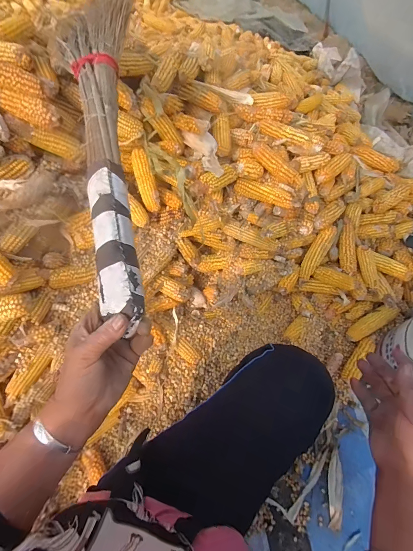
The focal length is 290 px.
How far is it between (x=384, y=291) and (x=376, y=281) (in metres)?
0.05

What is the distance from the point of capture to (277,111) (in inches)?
32.92

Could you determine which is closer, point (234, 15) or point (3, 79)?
point (3, 79)

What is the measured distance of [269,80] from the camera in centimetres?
118.1

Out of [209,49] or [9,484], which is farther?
[209,49]

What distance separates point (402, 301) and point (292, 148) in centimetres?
64.6

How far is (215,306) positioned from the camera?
959 mm

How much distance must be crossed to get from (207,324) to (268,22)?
214.2 centimetres

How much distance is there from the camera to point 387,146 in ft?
3.98

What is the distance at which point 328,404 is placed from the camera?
1.544 feet

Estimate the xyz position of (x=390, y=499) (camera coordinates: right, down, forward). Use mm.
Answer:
(196, 238, 312)

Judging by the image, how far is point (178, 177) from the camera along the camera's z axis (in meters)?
0.72

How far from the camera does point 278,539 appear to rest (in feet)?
2.36

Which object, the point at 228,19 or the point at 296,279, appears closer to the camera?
the point at 296,279

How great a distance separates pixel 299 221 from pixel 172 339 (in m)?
0.52

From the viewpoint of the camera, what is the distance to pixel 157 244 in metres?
0.85

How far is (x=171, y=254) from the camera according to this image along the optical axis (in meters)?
0.86

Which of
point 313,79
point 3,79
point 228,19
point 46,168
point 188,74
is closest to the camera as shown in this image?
point 3,79

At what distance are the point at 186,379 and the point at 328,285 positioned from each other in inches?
20.92

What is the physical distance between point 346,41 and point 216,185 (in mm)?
1870

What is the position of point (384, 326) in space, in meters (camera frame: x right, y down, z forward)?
(0.578, 0.166, 0.953)

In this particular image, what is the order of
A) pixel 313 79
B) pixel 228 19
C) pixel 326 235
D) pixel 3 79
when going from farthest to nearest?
pixel 228 19
pixel 313 79
pixel 326 235
pixel 3 79

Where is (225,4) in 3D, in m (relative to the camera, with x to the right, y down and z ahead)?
(0.132, -1.927, 2.083)
